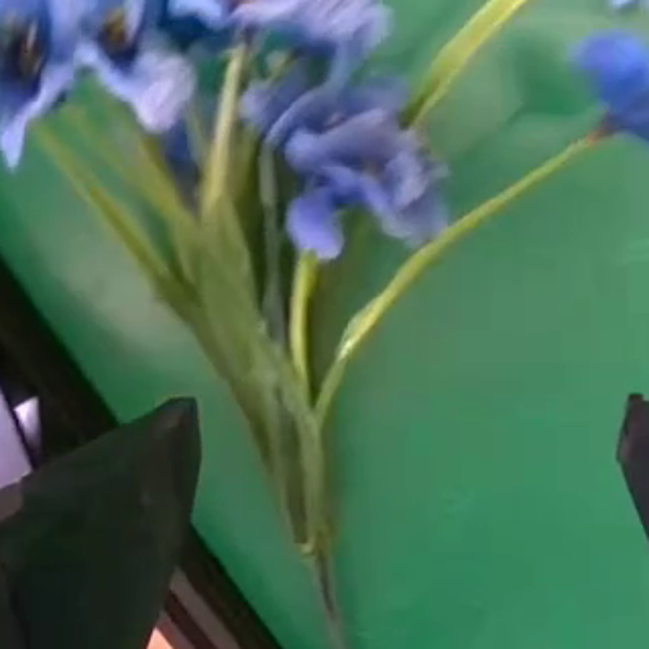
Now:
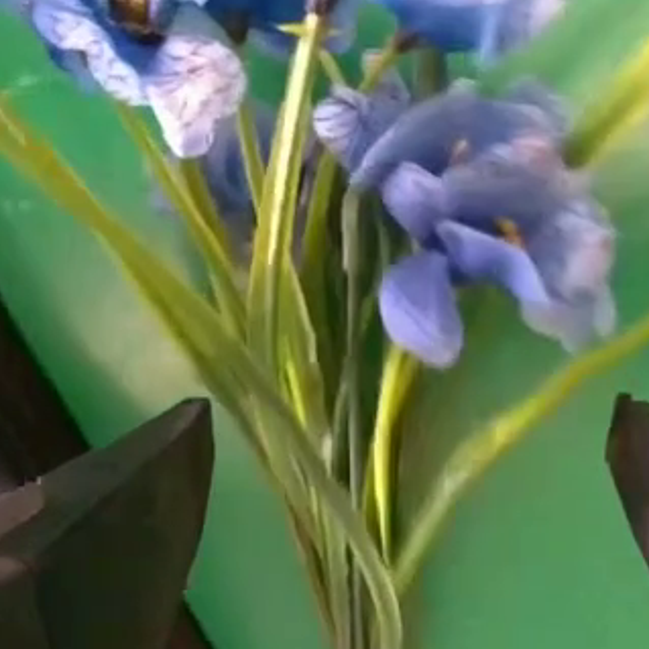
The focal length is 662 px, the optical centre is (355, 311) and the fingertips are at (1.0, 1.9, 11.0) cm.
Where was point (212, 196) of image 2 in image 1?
[167, 162]
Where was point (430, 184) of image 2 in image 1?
[316, 140]
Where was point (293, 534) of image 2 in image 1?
[238, 407]
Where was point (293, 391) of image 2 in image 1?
[233, 299]
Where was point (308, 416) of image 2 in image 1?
[245, 307]
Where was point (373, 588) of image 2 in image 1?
[300, 429]
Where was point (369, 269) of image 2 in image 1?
[280, 202]
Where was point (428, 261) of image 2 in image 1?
[318, 191]
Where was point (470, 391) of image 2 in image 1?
[352, 281]
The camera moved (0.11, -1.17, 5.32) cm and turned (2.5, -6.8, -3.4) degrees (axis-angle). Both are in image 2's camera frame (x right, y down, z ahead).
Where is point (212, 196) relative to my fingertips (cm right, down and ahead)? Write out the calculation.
In image 1: (167, 162)
Lens distortion: small
Corrected for the turn = (167, 162) rotated by (-2.5, 6.8, 3.4) degrees = (259, 187)
Disparity in x = 259 − 212 = 47 px
Pixels from centre = 259 − 355 = -96 px
Depth = (focal length × move right − pixels from centre × move ahead) ÷ disparity = (662 × 0.11 − (-96) × 5.32) ÷ 47 = (72.82 − (-510.72)) ÷ 47 = 583.54 ÷ 47 = 12.4 cm
Right of the camera = (x − centre x) × depth ÷ focal length = (212 − 355) × 12.4 ÷ 662 = -2.7 cm
Down from the camera = (y − centre y) × depth ÷ focal length = (196 − 311) × 12.4 ÷ 662 = -2.2 cm
From the fingertips = (right, down, depth) − fingertips = (-2.7, -2.2, 12.4) − (1.0, 1.9, 11.0) = (-3.7, -4.1, 1.4) cm
Would the fingertips close on that exact spot? no
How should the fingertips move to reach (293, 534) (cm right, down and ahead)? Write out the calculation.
In image 1: (238, 407)
Lens distortion: small
Corrected for the turn = (238, 407) rotated by (-2.5, 6.8, 3.4) degrees = (311, 430)
Disparity in y = 430 − 534 = -104 px
Pixels from centre = 430 − 311 = 119 px
Depth = (focal length × move down − pixels from centre × move ahead) ÷ disparity = (662 × (-1.17) − 119 × 5.32) ÷ (-104) = (-774.54 − 633.08) ÷ (-104) = -1407.62 ÷ (-104) = 13.5 cm
Right of the camera = (x − centre x) × depth ÷ focal length = (293 − 355) × 13.5 ÷ 662 = -1.3 cm
Down from the camera = (y − centre y) × depth ÷ focal length = (534 − 311) × 13.5 ÷ 662 = 4.5 cm
From the fingertips = (right, down, depth) − fingertips = (-1.3, 4.5, 13.5) − (1.0, 1.9, 11.0) = (-2.3, 2.6, 2.5) cm
Would the fingertips close on that exact spot? no
